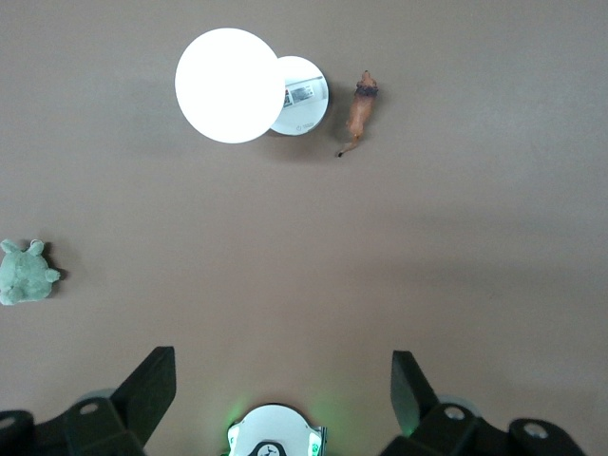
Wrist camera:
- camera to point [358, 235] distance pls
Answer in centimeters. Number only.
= 65.1
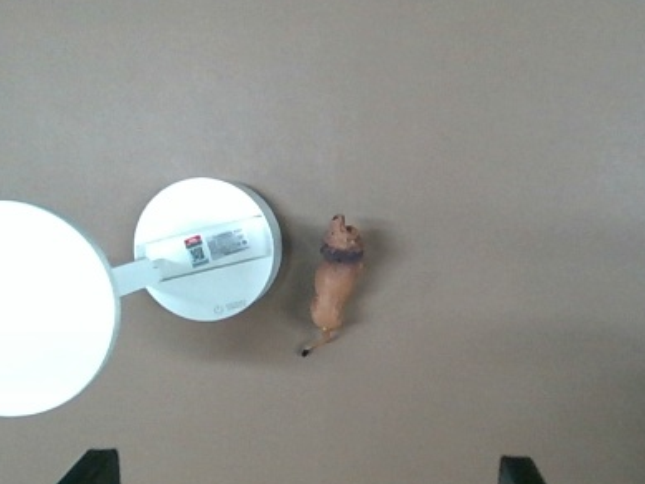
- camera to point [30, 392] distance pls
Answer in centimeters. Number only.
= 35.3
